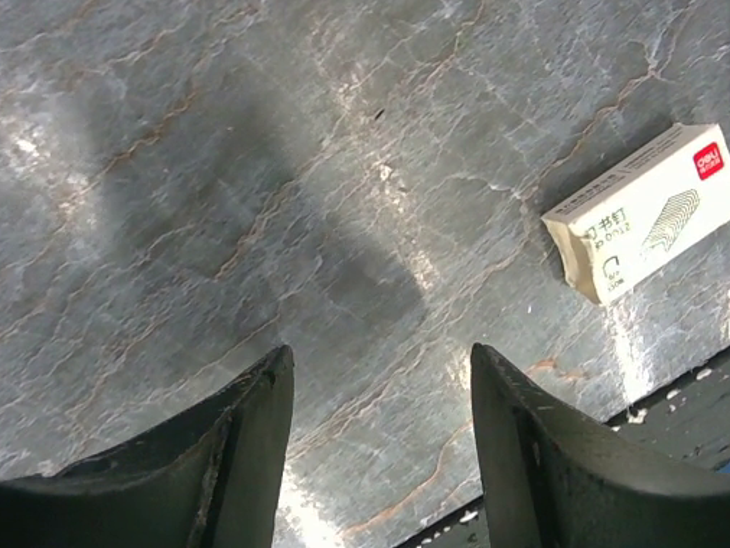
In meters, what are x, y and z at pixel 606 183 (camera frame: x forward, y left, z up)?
(0.157, -0.068, 0.025)

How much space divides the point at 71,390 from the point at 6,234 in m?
0.041

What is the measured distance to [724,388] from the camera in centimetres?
21.9

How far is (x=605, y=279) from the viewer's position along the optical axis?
0.520ft

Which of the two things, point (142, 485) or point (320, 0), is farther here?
point (320, 0)

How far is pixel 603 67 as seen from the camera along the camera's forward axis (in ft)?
0.504

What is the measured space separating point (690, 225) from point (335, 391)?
0.114 meters

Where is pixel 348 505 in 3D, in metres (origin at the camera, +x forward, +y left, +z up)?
(0.183, 0.005, -0.076)

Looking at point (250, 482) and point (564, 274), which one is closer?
point (250, 482)

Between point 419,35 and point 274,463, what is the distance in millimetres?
106

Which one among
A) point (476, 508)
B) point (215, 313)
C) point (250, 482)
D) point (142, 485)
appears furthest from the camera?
point (476, 508)

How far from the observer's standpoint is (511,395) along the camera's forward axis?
0.108m

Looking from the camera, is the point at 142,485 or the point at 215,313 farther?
the point at 215,313

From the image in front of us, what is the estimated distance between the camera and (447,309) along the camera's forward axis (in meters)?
0.167

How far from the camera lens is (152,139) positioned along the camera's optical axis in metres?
0.128

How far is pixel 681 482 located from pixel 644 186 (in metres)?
0.109

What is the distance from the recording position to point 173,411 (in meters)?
0.153

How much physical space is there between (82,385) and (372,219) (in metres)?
0.084

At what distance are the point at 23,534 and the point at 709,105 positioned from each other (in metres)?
0.195

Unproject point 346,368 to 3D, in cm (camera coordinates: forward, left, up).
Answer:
(16.4, 0.5, -2.8)

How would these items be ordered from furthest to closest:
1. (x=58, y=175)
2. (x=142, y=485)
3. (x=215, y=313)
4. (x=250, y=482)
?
(x=215, y=313) → (x=58, y=175) → (x=250, y=482) → (x=142, y=485)

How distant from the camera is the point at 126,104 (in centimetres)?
12.4

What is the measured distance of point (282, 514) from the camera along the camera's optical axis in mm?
176
